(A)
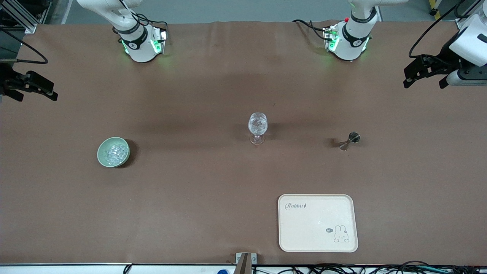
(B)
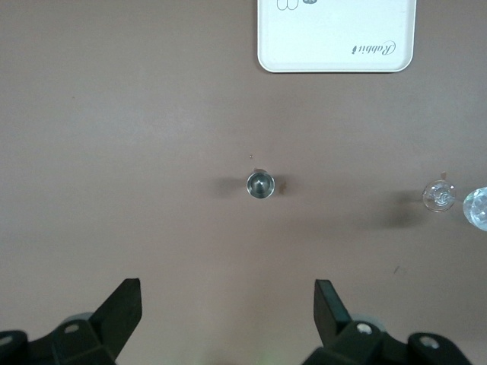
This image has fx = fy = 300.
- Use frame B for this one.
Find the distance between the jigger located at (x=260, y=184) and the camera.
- 52.1 cm.
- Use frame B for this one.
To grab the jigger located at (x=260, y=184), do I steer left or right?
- Right.
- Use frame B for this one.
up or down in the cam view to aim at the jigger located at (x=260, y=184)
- Up.
